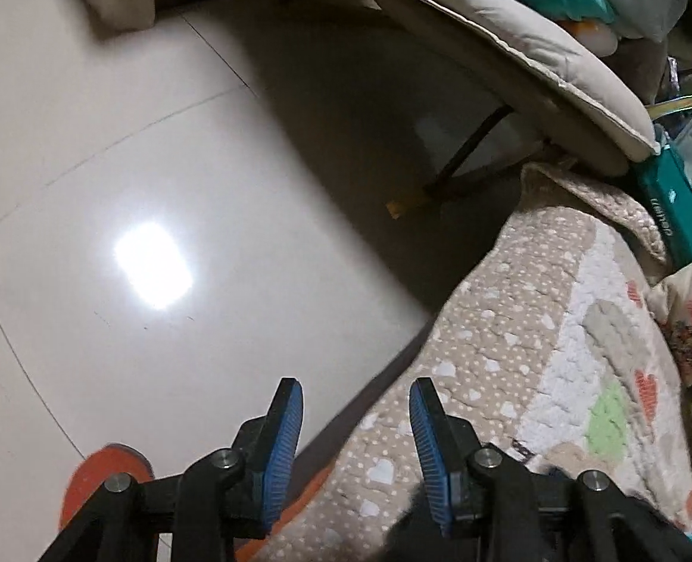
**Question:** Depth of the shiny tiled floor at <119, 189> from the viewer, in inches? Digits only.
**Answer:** 19.4

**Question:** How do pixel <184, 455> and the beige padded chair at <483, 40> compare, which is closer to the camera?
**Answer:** beige padded chair at <483, 40>

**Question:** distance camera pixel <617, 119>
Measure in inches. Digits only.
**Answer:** 11.6

